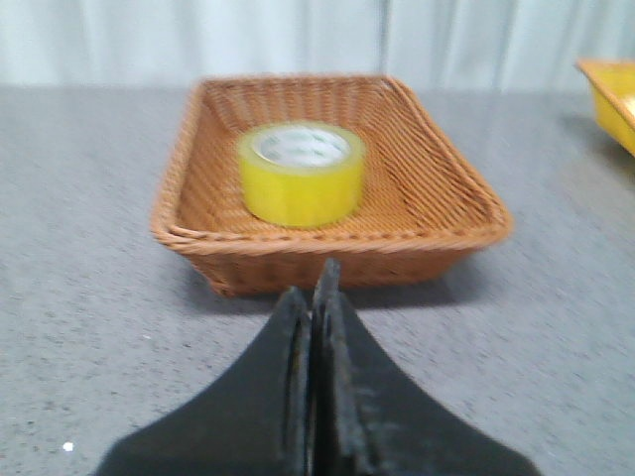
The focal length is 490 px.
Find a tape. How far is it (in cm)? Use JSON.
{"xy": [301, 168], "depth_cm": 38.6}
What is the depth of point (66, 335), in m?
0.317
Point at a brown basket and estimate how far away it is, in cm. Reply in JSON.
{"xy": [429, 212], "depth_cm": 41.0}
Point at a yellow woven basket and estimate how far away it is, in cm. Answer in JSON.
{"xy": [611, 79], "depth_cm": 62.2}
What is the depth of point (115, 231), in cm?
42.0
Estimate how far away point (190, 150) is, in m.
0.426
